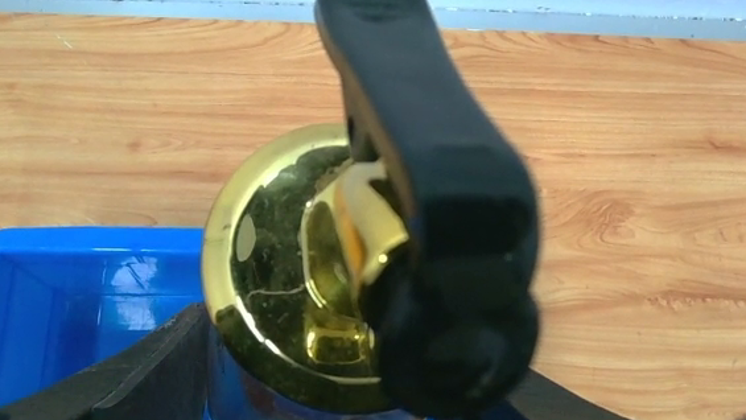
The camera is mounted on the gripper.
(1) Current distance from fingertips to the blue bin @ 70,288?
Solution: 202 millimeters.
